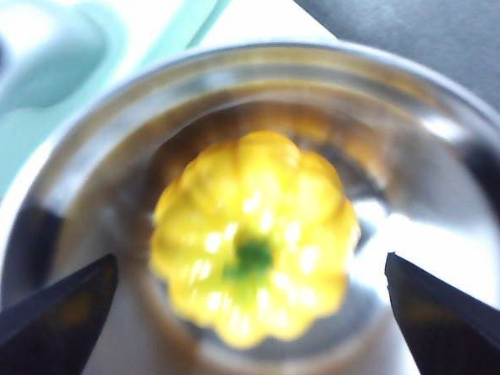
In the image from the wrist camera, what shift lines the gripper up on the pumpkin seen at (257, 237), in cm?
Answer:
For the TCP to aim directly at the pumpkin seen at (257, 237), the required in-plane correction is 0.1 cm right and 0.6 cm up.
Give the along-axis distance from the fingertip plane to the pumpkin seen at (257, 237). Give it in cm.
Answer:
Only counting the approach direction, the pumpkin seen at (257, 237) is forward of the fingertip plane by 0.7 cm.
